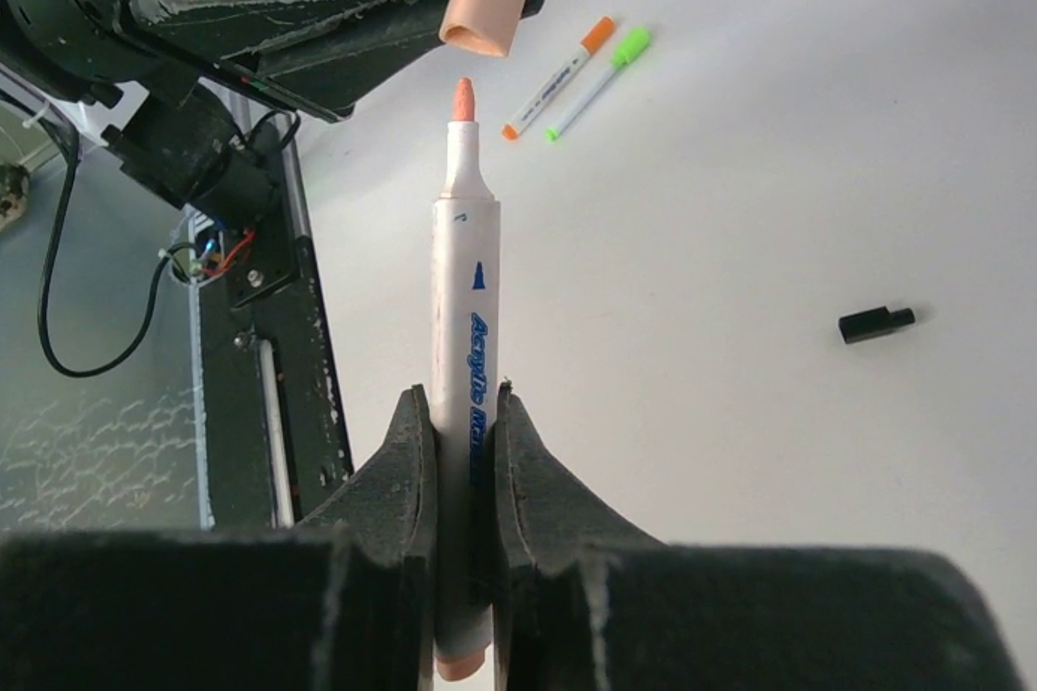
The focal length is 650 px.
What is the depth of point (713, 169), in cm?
41.9
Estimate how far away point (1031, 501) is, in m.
0.287
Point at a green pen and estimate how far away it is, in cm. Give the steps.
Location: (636, 39)
Endpoints: (545, 134), (646, 30)
Span in the image = √((646 - 545)² + (134 - 30)²) = 145 px
True span ≈ 10.6 cm
Distance = focal length · true span / span in the image = 650 · 10.6 / 145 = 47.5 cm
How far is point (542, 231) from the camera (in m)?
0.456
